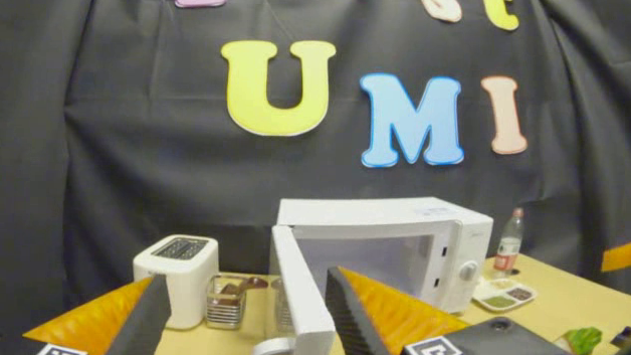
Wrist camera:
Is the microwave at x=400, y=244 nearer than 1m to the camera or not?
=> yep
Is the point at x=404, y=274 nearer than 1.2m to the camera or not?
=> yep
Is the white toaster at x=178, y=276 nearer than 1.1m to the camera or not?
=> yep
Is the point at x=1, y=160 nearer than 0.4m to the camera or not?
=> nope
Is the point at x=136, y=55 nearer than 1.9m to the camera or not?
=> yep
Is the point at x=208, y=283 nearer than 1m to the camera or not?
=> yep
